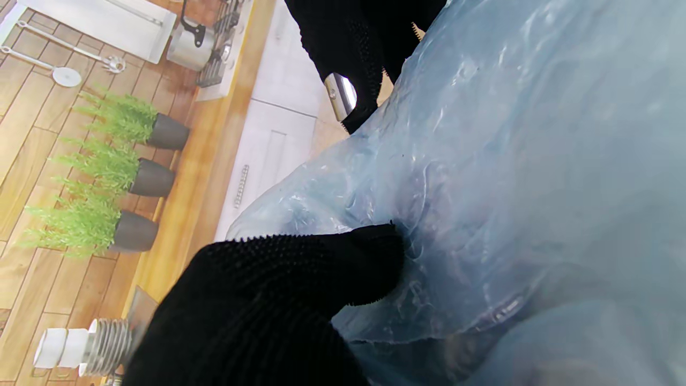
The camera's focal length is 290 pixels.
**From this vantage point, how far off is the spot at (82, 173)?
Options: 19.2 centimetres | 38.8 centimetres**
38.8 centimetres

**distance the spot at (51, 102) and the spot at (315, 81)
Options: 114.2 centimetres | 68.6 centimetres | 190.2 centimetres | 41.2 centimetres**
41.2 centimetres

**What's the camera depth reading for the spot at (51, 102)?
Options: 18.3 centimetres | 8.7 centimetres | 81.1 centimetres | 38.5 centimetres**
38.5 centimetres

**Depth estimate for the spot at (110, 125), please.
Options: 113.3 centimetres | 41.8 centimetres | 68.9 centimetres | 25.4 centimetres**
41.8 centimetres

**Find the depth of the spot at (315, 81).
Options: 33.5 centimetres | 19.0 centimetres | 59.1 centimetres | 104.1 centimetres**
59.1 centimetres

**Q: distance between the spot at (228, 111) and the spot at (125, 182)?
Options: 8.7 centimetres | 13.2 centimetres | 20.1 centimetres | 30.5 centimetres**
20.1 centimetres

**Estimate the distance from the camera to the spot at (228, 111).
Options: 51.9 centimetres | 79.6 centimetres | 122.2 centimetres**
51.9 centimetres

